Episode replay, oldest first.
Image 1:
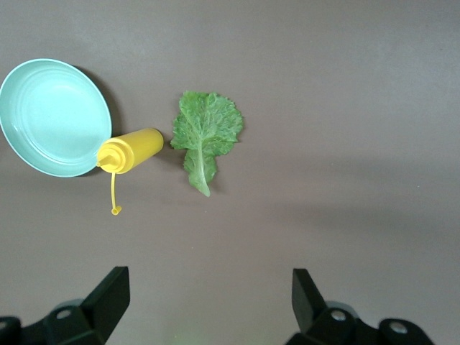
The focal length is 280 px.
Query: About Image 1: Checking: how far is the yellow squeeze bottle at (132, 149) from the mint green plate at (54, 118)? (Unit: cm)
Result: 23.3
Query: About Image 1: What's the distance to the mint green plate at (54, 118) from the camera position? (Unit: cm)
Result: 48.8
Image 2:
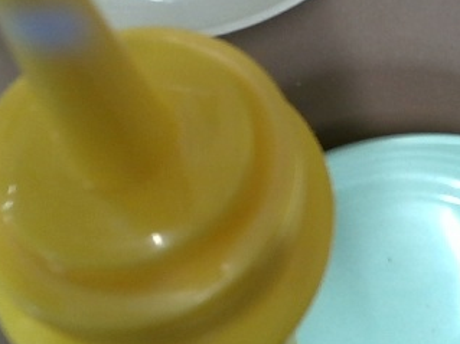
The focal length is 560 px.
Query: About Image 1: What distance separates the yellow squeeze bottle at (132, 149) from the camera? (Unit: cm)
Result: 36.3
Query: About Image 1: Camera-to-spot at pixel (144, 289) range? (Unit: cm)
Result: 58.3
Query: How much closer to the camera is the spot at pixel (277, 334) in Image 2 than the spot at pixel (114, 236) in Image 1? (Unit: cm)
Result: 44.0
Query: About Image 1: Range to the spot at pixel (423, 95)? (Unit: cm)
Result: 43.8
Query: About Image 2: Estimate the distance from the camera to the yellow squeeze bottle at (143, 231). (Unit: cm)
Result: 7.4
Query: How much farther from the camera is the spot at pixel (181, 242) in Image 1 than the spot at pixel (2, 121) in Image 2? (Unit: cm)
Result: 46.3
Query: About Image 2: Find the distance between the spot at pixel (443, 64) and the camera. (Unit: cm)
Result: 20.6
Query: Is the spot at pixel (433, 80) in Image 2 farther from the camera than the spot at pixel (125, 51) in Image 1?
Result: nope
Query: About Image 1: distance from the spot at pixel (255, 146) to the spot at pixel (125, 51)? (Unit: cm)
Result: 26.6
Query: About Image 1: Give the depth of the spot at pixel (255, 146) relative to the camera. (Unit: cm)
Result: 48.2
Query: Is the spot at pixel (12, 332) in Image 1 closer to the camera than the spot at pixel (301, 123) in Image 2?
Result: yep
